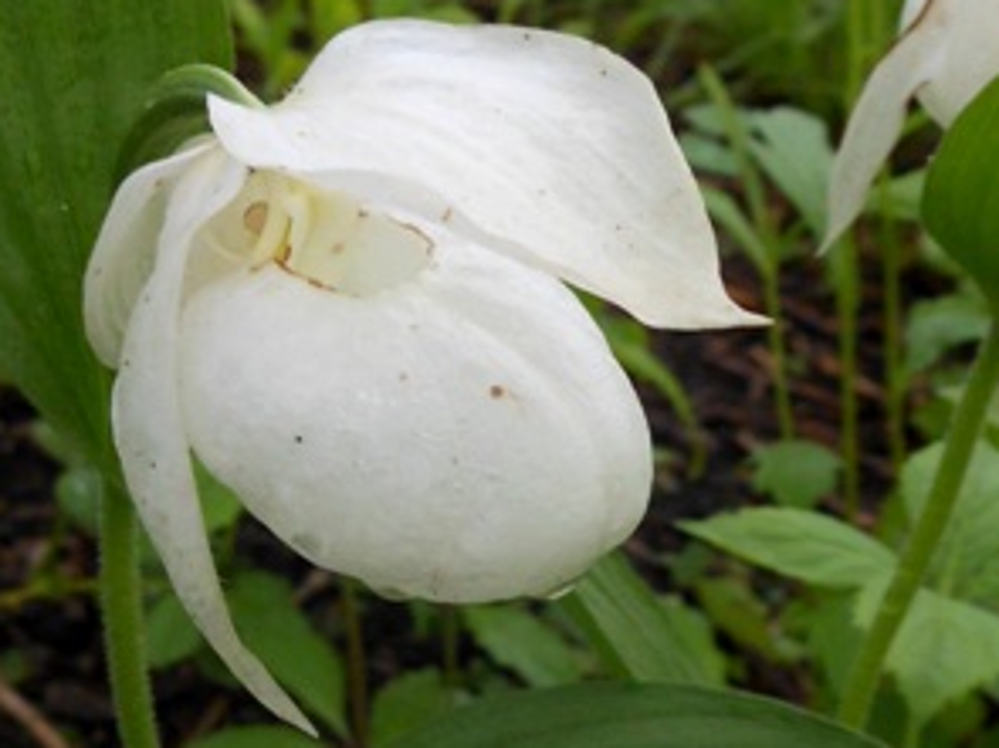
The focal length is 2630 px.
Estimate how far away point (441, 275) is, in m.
0.245
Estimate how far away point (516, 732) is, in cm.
28.6
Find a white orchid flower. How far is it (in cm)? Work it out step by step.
Pixel: (401, 316)
Edge pixels: (150, 533), (658, 106)
Apparent size = sqrt((658 - 150)^2 + (533 - 106)^2) = 664 px
Real size: about 6.2 cm
Distance = focal length * real size / apparent size = 2630 * 6.2 / 664 = 24.6 cm
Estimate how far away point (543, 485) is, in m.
0.238
